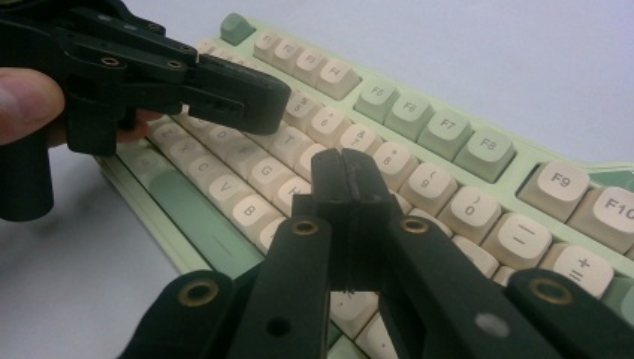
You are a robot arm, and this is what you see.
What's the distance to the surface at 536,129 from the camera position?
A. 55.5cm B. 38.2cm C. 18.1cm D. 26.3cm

C

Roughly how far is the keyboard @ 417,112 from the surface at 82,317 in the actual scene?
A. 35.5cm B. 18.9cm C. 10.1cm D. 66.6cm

B

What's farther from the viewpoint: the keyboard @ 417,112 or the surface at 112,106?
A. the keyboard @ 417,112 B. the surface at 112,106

A

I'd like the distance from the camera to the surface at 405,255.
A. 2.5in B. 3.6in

A

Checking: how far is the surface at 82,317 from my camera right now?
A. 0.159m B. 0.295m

A

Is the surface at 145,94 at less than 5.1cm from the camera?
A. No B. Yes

A

